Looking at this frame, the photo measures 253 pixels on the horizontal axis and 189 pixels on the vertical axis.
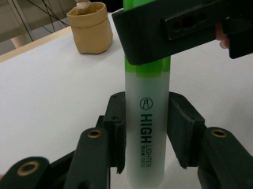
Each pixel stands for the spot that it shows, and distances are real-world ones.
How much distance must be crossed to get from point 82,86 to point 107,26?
13.4 centimetres

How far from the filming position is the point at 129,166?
9.4cm

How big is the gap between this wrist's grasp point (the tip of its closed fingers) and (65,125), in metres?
0.142

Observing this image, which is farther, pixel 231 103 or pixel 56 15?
pixel 56 15

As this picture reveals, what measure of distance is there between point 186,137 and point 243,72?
0.245m

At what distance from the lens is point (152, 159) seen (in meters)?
0.089

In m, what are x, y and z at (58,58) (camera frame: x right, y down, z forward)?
(-0.138, -0.075, 0.354)

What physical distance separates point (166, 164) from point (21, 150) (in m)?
0.161

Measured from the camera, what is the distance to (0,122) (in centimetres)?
23.4

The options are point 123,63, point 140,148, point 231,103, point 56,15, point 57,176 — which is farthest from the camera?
point 56,15

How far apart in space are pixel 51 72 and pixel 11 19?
4.728 ft

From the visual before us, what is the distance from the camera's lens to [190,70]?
0.905 ft

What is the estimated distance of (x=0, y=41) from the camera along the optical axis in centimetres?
139.3

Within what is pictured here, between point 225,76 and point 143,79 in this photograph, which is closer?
point 143,79

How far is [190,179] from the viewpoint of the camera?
0.506 feet

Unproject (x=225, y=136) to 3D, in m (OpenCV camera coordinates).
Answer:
(0.038, 0.016, 0.065)

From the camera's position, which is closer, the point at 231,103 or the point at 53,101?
the point at 231,103

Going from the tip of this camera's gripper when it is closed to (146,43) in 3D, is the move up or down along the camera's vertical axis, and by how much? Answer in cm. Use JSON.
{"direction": "up", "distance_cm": 2.7}

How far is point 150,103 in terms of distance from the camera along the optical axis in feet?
0.276

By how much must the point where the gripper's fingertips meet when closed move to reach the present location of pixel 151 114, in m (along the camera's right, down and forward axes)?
(-0.001, 0.002, -0.028)

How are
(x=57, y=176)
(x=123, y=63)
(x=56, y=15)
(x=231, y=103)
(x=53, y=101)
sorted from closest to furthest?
1. (x=57, y=176)
2. (x=231, y=103)
3. (x=53, y=101)
4. (x=123, y=63)
5. (x=56, y=15)

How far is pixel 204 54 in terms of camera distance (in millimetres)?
303

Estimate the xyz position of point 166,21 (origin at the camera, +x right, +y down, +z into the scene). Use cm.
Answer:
(1.4, -2.6, 6.1)

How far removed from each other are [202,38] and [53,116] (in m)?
0.211

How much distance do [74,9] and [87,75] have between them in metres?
0.140

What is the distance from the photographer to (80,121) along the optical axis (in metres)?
0.220

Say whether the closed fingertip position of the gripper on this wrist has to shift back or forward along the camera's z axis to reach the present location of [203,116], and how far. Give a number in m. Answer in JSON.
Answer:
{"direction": "forward", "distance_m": 0.092}
